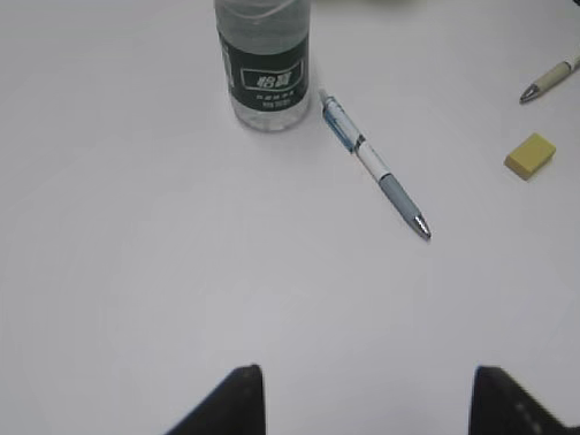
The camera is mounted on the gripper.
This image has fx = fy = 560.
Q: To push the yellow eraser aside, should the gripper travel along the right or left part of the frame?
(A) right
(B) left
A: A
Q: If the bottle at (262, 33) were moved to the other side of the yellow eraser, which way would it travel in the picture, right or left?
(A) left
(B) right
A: B
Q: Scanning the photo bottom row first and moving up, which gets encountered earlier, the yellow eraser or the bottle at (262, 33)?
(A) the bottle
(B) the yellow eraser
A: B
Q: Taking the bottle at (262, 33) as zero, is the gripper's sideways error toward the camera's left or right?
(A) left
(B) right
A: B
